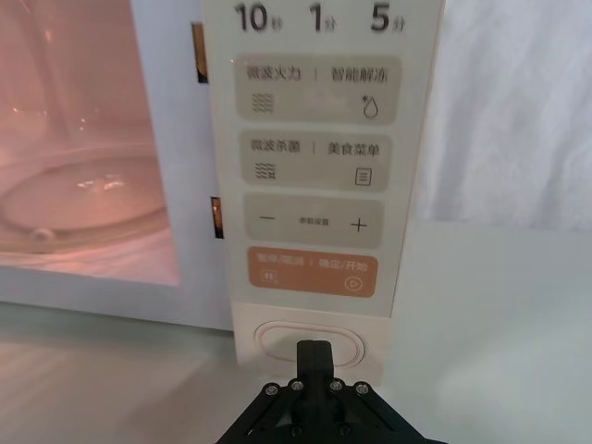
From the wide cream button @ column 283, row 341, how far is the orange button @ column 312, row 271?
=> They're about 0.049 m apart.
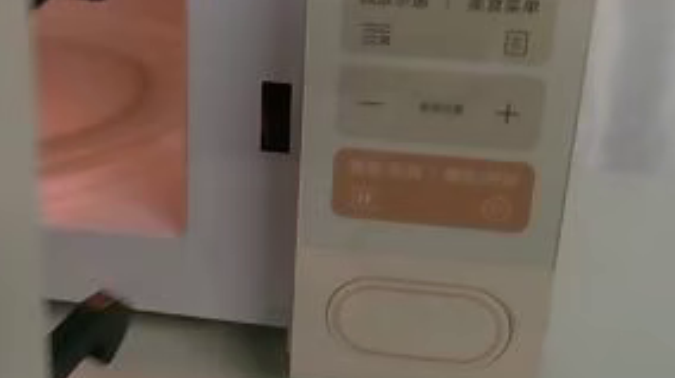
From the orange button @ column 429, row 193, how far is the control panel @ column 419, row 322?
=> They're about 0.045 m apart.
